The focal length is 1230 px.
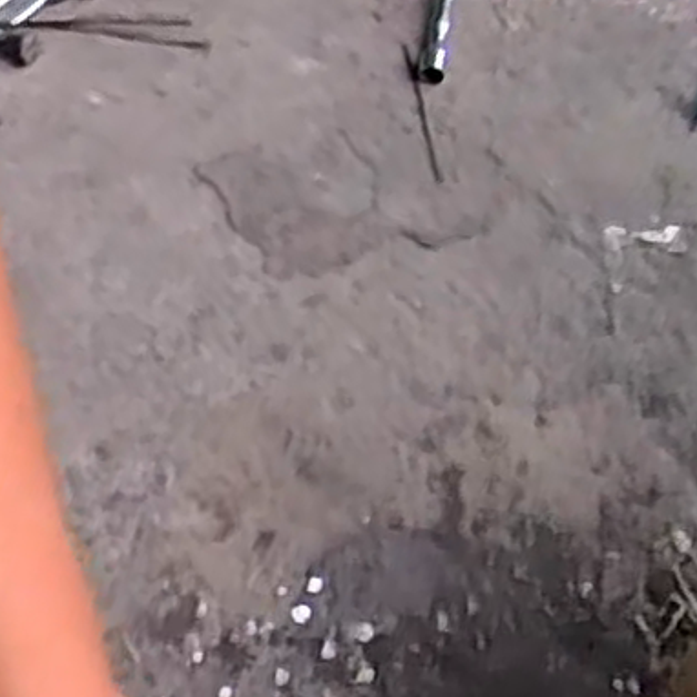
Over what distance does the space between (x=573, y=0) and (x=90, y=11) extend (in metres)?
0.560

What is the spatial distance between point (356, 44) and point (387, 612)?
0.643 metres

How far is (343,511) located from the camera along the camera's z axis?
1043mm

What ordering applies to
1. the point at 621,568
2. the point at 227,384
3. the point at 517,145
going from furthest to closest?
the point at 517,145
the point at 227,384
the point at 621,568

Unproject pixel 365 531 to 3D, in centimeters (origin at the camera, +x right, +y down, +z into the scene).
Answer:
(1.4, 15.1, 102.7)

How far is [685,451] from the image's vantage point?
1041 millimetres

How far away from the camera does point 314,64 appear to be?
129.1 cm

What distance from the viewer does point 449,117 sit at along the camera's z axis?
1.253m

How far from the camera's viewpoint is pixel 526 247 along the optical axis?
3.774 ft

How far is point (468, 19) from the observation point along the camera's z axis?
133.6 cm

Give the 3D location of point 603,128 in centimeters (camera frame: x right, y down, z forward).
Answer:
(26.0, -22.4, 123.7)

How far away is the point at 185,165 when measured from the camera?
1.264 metres

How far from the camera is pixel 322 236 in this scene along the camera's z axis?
3.805 ft

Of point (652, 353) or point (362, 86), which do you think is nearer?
point (652, 353)

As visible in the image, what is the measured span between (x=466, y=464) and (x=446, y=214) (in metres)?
0.267

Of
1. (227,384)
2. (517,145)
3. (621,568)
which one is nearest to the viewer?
(621,568)

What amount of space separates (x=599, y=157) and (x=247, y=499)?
0.499 meters

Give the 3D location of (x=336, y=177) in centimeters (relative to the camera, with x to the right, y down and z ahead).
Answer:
(-1.2, -17.0, 121.5)

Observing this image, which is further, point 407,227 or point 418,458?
point 407,227

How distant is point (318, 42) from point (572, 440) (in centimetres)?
52.8

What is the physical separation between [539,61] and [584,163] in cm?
13.2

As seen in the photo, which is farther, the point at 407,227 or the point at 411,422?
the point at 407,227

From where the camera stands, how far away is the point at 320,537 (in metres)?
1.030
